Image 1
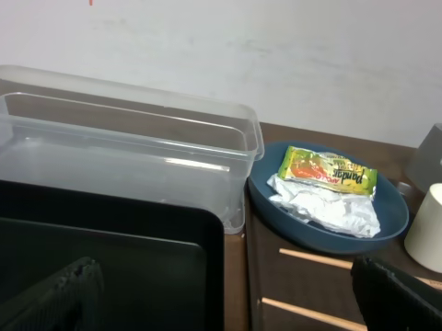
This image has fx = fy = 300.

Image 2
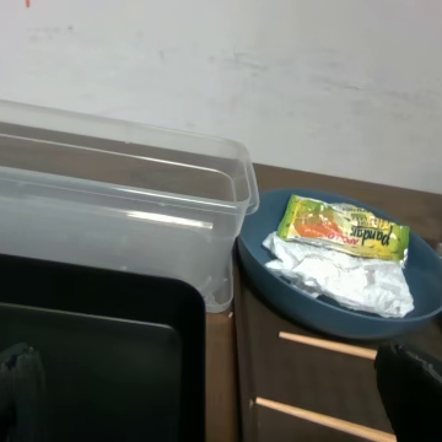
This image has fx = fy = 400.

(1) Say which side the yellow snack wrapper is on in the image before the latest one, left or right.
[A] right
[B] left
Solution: [A] right
